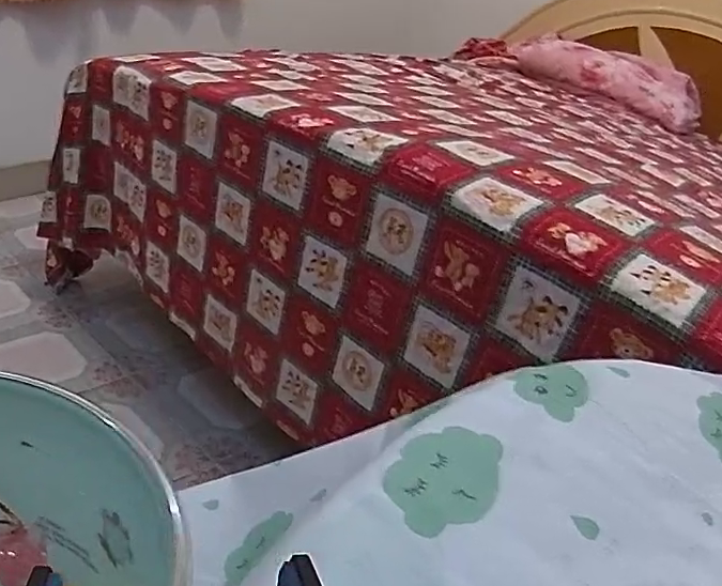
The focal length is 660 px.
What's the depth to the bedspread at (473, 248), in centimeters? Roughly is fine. It's about 68 cm away.
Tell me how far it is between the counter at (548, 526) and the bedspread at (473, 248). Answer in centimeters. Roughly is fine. It's about 46 cm.
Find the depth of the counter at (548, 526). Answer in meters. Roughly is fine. Depth: 0.24 m.
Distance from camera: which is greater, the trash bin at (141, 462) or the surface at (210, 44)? Probably the surface at (210, 44).
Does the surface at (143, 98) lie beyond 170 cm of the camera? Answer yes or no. no
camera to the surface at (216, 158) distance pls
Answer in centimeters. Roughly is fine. 96 cm or so.
